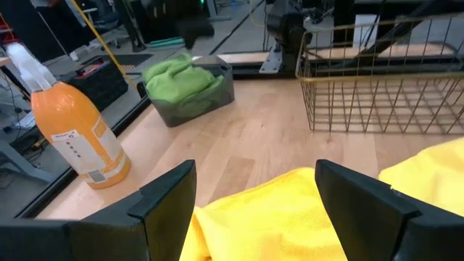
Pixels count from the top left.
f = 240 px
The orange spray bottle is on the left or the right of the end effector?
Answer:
Left
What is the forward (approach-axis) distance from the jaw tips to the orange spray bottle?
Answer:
23.7 cm
